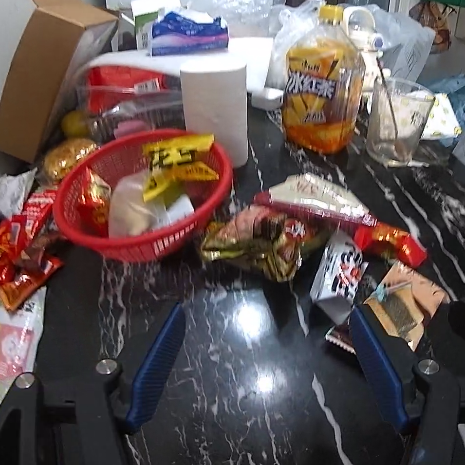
Q1. In a left-right flipped copy of this picture, which side would the brown pack @ [404, 306] be on relative to the iced tea bottle @ [322, 90], left or right? Return JSON.
A1. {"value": "left"}

Q2. In a depth visualization where nearer surfaces are drawn brighter, which would appear brighter, the spoon @ [397, 123] or the green-gold pack @ [251, 245]? Return JSON.
A2. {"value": "the green-gold pack"}

Q3. If something is placed just left of the iced tea bottle @ [322, 90] in the picture, is it on the side of the iced tea bottle @ [322, 90] that faces the paper roll @ [214, 110]? Return JSON.
A3. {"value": "yes"}

Q4. Hit the cardboard box @ [46, 71] from its right side, as seen in the image: would it move toward the picture's middle? Return JSON.
A4. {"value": "no"}

Q5. From the camera's viewpoint, on which side of the black-white pack @ [336, 274] is the green-gold pack @ [251, 245] located: right or left? Return JSON.
A5. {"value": "left"}

